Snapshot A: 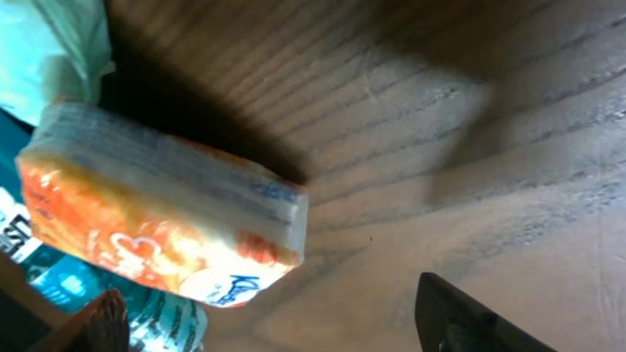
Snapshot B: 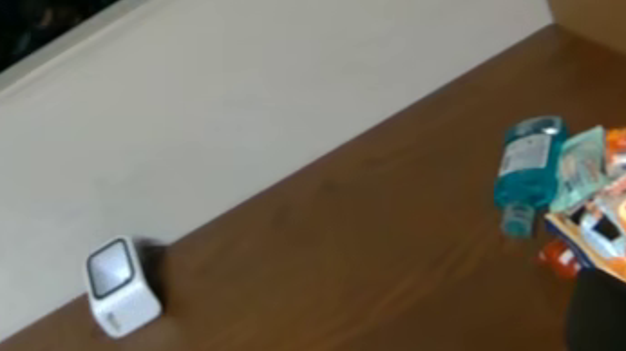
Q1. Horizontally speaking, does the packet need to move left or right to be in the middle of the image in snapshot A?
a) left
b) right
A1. b

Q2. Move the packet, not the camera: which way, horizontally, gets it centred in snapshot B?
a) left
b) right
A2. a

